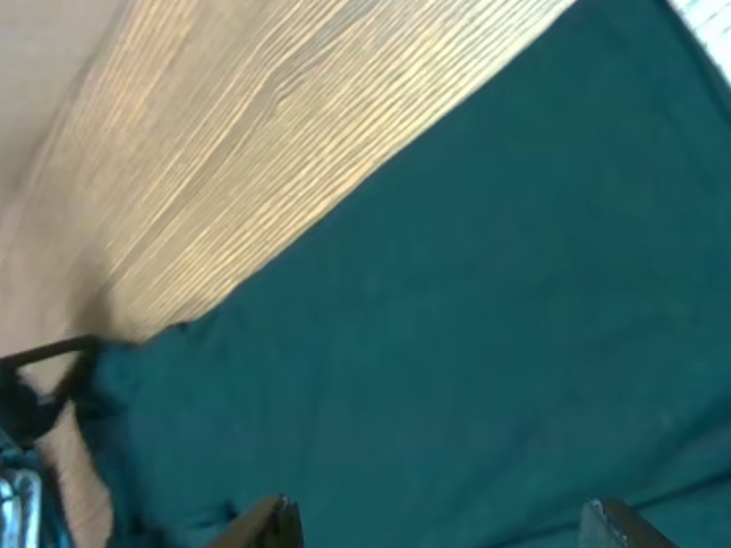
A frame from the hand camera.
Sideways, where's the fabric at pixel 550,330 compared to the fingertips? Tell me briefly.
Looks like 55 mm to the right.
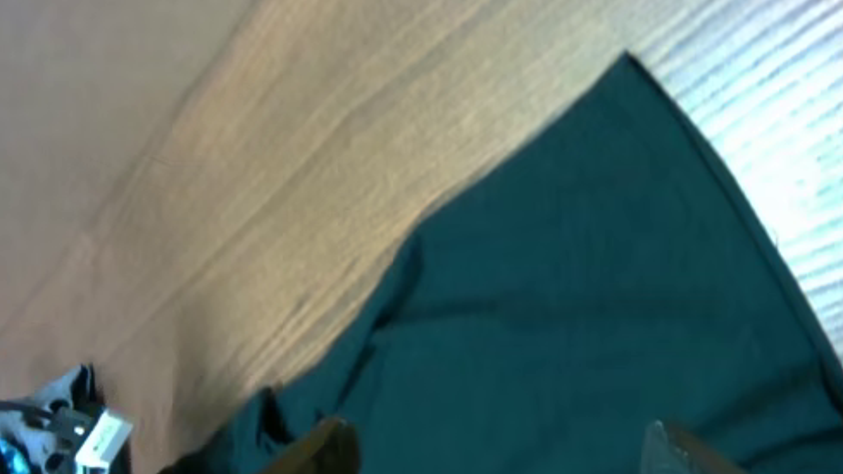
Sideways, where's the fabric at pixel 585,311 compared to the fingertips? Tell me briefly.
Looks like 49 mm to the right.
